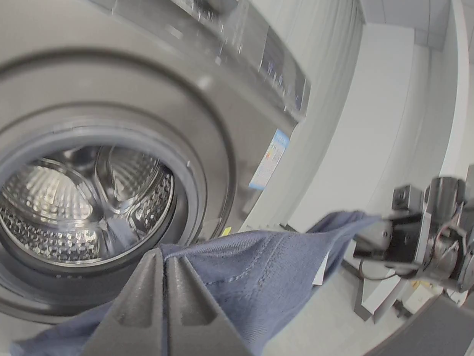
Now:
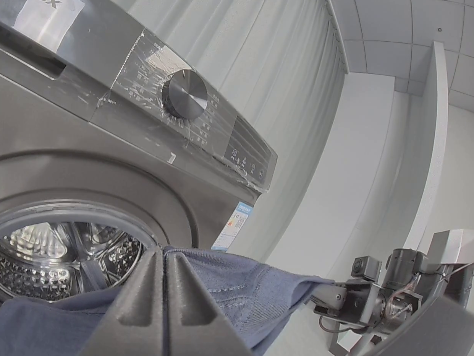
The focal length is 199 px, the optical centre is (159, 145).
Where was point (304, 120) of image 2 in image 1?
[325, 70]
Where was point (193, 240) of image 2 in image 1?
[231, 172]
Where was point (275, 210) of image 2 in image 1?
[298, 165]
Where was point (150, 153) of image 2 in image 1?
[182, 54]
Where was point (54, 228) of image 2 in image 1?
[77, 184]
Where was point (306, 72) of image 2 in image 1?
[323, 20]
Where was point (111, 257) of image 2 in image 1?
[138, 214]
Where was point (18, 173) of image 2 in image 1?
[30, 84]
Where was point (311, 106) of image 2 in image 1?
[331, 55]
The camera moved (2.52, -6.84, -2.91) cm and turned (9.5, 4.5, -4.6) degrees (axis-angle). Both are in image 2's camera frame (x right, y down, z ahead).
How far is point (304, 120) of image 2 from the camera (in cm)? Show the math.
Match in image 1: (325, 70)
Lens distortion: too large to triangulate
Depth by eye ≈ 156.6 cm
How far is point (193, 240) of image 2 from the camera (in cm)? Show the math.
Match in image 1: (231, 172)
Lens distortion: too large to triangulate
Depth by eye ≈ 33.5 cm
